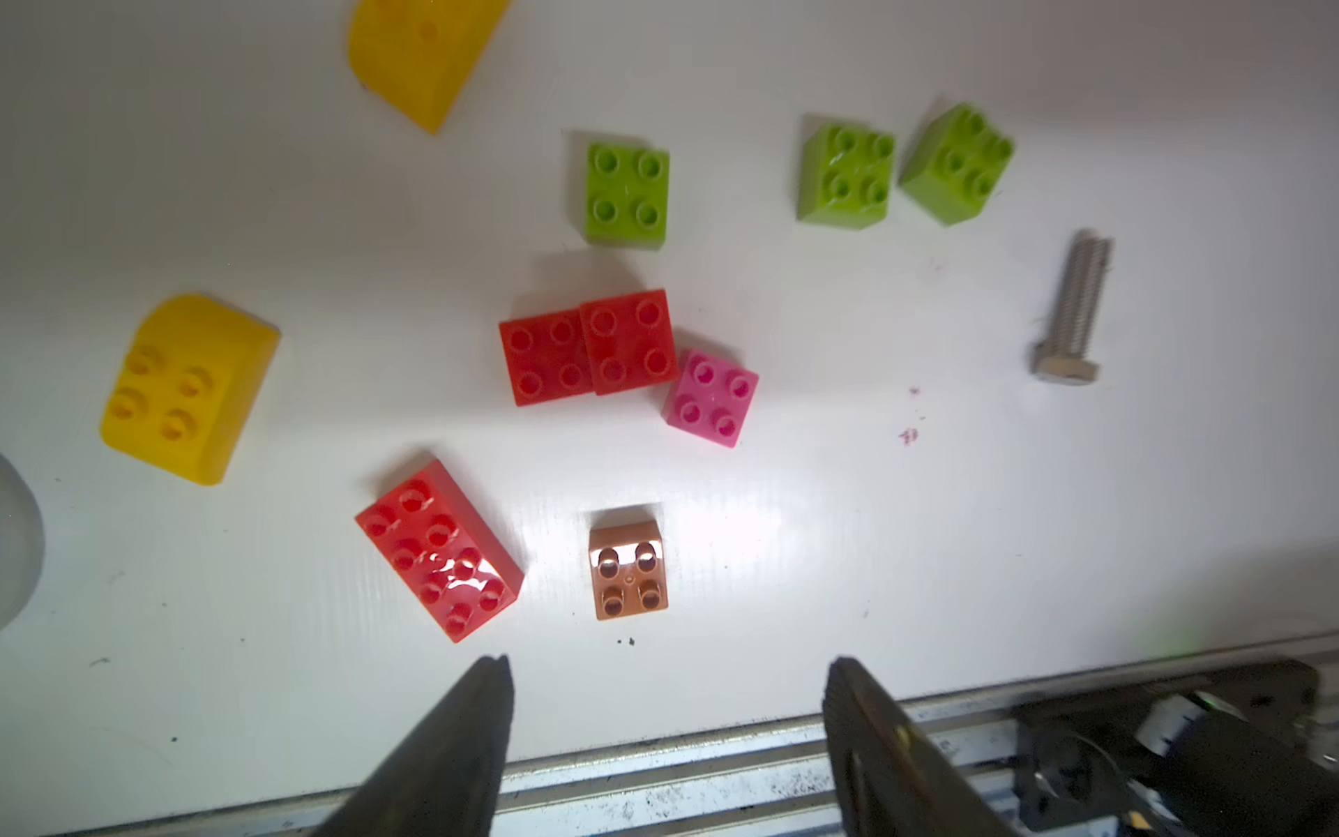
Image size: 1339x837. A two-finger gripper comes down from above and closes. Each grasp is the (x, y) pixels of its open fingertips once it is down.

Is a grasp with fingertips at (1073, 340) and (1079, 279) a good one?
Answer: No

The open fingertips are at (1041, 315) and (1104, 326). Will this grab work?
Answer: Yes

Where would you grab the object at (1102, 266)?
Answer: [[1048, 303], [1103, 317]]

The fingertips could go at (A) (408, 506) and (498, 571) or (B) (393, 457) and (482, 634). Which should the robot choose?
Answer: B

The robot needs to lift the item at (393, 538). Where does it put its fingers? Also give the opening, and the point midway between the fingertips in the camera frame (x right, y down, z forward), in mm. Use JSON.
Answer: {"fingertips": [[396, 582], [504, 507]], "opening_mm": 53, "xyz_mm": [-91, 49, 195]}

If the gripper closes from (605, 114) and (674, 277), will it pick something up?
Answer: No

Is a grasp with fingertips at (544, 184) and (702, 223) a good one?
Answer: Yes

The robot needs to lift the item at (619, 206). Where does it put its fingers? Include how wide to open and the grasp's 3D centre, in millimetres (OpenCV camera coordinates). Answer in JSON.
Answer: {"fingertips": [[557, 193], [691, 213]], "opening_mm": 53, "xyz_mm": [-17, -79, 184]}

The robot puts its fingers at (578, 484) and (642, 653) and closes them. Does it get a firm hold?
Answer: Yes

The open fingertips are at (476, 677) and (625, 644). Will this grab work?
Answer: No

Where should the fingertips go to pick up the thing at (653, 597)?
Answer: [[566, 577], [686, 556]]

